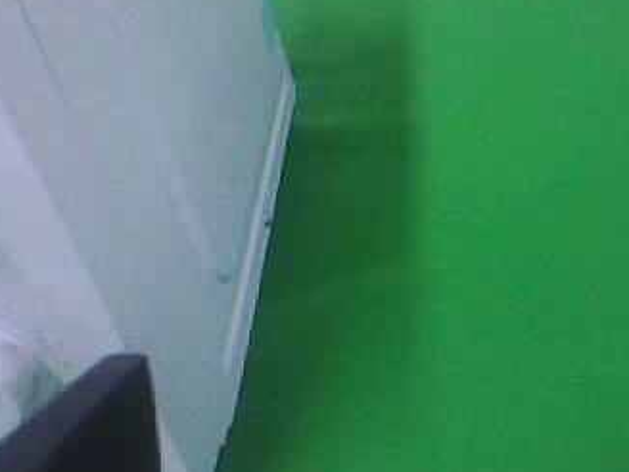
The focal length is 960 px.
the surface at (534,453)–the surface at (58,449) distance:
30.5 centimeters.
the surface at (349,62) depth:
61.8 centimeters.
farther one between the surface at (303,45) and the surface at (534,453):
The surface at (303,45).
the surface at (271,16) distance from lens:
55.9 centimeters.
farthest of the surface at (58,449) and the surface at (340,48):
The surface at (340,48).
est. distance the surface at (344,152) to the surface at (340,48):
11.5 centimeters.
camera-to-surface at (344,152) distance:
54.6 centimeters.
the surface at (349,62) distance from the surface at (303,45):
4.4 centimeters.
